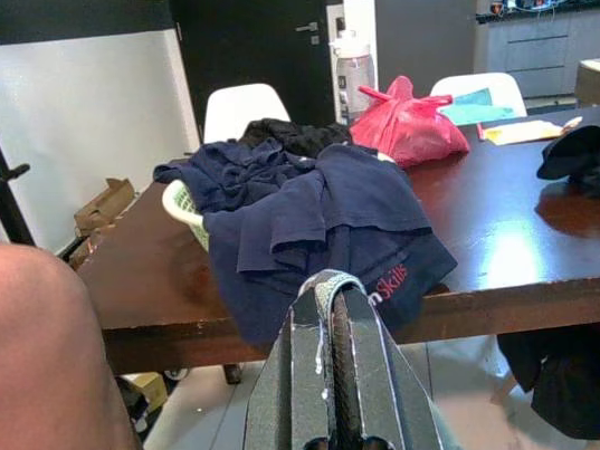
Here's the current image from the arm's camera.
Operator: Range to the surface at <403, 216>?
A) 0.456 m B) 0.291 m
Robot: A)
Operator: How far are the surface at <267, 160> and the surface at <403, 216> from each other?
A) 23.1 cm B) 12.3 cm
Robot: A)
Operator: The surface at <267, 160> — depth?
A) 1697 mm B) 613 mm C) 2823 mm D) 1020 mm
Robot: B)
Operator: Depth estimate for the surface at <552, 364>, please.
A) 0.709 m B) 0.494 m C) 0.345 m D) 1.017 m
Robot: A)
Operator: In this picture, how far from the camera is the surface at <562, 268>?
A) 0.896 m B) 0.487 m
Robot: B)
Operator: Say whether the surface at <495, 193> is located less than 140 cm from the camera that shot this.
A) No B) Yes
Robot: B)
